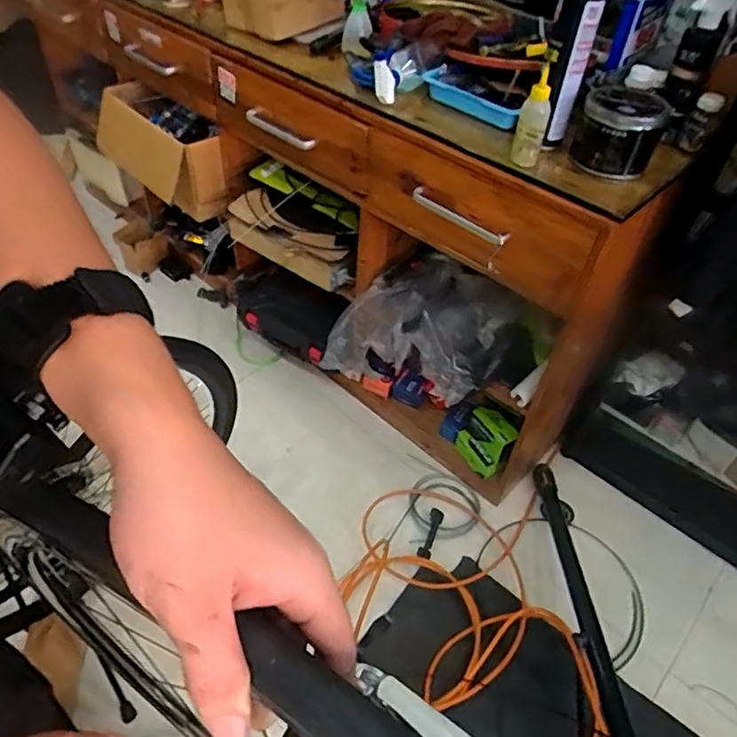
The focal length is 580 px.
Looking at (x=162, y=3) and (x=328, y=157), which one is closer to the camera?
(x=328, y=157)

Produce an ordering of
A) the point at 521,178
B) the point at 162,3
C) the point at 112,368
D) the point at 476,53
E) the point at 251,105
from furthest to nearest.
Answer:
the point at 162,3
the point at 251,105
the point at 476,53
the point at 521,178
the point at 112,368

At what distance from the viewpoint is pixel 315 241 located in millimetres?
1420

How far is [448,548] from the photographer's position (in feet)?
4.540

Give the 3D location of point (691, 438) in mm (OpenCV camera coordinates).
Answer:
(771, 167, 1396)

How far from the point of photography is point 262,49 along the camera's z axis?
1.287 metres

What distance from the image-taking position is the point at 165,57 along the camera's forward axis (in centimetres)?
142.6

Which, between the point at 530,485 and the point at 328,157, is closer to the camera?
the point at 328,157

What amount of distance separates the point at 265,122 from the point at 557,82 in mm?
611

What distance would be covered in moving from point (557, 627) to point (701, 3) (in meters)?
1.305

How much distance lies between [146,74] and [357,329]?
2.942ft

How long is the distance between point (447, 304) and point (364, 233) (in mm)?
255

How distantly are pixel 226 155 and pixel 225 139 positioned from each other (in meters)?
0.039

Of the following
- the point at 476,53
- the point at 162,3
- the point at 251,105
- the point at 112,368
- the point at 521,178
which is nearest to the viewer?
the point at 112,368

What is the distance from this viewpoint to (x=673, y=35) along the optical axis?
130.3cm

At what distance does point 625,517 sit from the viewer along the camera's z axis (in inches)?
59.31

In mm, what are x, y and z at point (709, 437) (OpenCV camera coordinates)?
(802, 162, 1375)

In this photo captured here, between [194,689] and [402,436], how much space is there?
1.389 meters

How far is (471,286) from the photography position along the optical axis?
4.508ft

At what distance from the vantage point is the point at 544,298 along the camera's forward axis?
1.064 m

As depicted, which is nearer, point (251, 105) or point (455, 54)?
point (455, 54)

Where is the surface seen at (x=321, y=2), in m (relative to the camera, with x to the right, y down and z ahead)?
(-0.104, -0.813, 1.297)

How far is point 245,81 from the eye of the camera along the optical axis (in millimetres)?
1247
